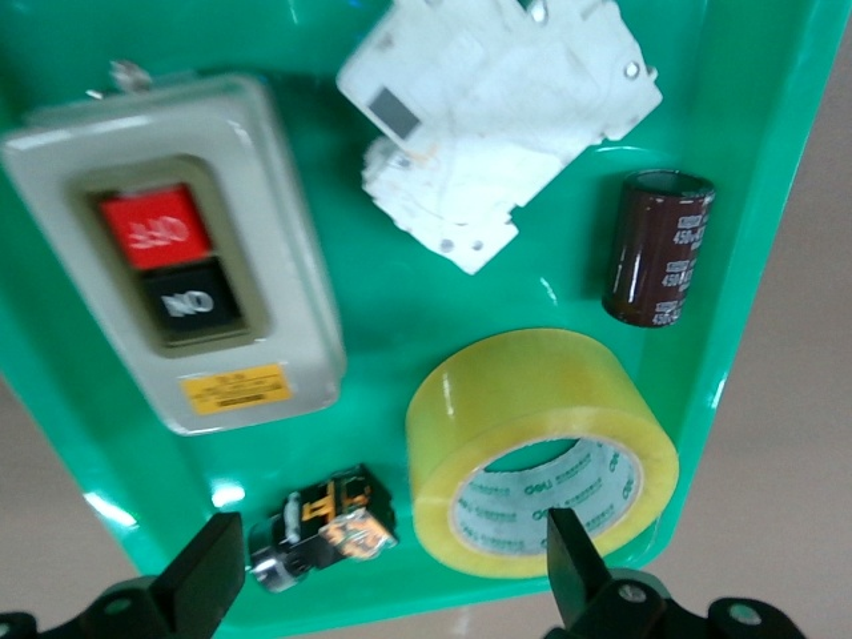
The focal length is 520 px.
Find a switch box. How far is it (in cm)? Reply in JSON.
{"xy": [164, 199], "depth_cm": 12.1}
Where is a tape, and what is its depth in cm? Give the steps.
Pixel: (530, 422)
Edges: (411, 489), (651, 413)
Span in pixels = √((651 - 411)² + (489 - 413)²) = 252 px
Actual span ≈ 9.7 cm
Depth = focal length × actual span / span in pixels = 520 × 9.7 / 252 = 20.0 cm
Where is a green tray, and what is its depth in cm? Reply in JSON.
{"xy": [743, 72], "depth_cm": 15.5}
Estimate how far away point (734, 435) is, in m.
0.275
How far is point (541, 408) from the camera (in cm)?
18.6
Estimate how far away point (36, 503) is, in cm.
24.2
